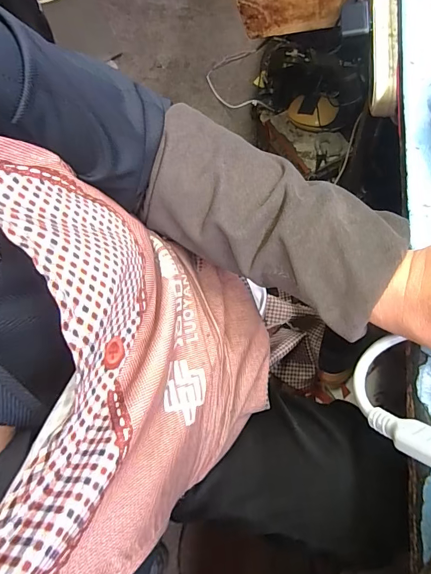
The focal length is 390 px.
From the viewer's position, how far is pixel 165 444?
286 millimetres

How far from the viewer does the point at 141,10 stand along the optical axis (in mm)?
1482

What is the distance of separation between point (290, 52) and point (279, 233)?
1.248 metres

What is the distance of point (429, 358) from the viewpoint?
278 millimetres

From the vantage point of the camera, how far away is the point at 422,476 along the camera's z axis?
268mm

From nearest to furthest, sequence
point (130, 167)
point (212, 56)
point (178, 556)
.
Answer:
point (130, 167), point (178, 556), point (212, 56)

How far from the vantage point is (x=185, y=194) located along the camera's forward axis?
28.4 cm

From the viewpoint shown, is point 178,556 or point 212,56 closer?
point 178,556

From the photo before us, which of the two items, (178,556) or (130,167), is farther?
(178,556)

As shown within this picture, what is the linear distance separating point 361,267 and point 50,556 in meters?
0.205

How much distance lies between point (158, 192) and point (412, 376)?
0.237 meters

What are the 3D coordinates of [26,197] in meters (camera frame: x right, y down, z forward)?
(-0.085, -0.048, 0.197)

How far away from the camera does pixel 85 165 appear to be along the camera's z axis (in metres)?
0.253

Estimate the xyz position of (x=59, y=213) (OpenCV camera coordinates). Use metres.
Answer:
(-0.074, -0.043, 0.210)

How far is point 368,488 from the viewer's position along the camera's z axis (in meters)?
0.345

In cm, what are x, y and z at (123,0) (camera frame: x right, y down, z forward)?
(-36.6, -122.1, 149.9)

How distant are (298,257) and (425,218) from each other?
13.4 cm

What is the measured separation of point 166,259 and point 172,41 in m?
1.426

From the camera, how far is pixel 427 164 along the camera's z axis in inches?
12.04

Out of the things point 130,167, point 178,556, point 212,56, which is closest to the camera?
point 130,167

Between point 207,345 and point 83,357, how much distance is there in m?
0.166

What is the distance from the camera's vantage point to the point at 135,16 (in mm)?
1464
